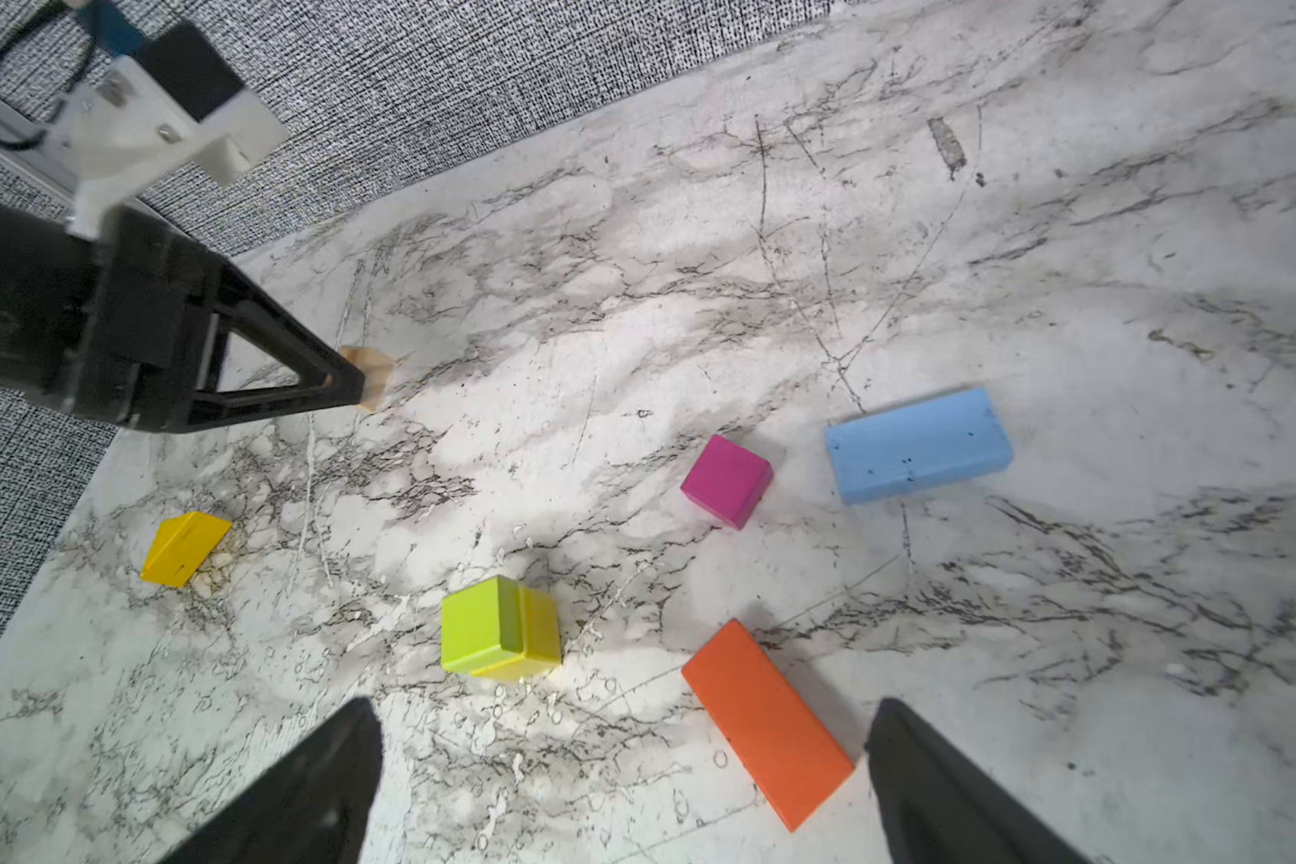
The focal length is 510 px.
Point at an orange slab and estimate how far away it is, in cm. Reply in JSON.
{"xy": [796, 763], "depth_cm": 17.2}
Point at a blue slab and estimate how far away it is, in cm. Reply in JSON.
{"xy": [939, 442], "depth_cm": 19.5}
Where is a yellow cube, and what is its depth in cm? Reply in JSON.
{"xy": [187, 537], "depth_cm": 38.0}
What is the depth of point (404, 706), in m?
0.264
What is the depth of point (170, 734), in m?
0.330
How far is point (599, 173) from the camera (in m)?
0.388
